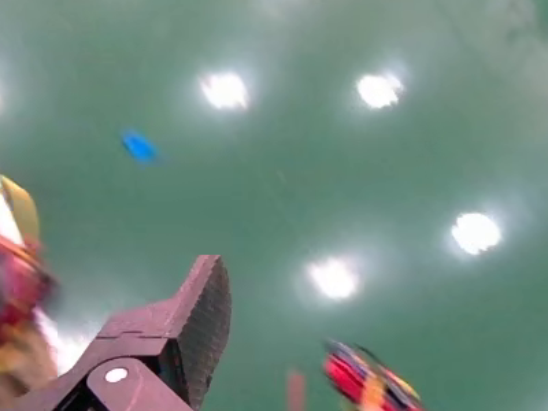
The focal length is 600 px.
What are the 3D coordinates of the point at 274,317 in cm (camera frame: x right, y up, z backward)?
(0.6, -27.4, -147.2)

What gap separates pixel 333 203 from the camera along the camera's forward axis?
1800 mm

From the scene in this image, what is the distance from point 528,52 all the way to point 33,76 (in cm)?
267.0

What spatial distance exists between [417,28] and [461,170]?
86.6 cm

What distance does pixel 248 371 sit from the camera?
135.1 cm

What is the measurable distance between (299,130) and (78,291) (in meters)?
0.89

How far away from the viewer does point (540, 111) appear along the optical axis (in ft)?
9.49

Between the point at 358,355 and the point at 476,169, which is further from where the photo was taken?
the point at 476,169

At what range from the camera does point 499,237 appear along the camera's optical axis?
2091mm

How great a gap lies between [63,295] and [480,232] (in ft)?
4.57

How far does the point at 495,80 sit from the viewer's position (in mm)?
2846

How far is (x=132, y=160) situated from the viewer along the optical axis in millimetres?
1567

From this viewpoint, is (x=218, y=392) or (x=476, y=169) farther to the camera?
(x=476, y=169)

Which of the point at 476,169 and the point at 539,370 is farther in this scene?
the point at 476,169

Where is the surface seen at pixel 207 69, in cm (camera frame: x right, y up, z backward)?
(-19.1, 41.2, -190.5)

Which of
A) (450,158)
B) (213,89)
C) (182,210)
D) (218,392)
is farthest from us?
(450,158)

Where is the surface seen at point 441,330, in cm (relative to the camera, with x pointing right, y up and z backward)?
(49.3, -36.8, -168.9)

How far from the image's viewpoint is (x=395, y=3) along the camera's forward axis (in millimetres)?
2782

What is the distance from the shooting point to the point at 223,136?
5.769ft

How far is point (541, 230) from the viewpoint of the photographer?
2267 millimetres

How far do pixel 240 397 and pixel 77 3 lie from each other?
1200mm

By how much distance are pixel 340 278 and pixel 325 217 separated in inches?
8.09

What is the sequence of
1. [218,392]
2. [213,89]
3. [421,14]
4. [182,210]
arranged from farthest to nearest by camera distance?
[421,14] → [213,89] → [182,210] → [218,392]
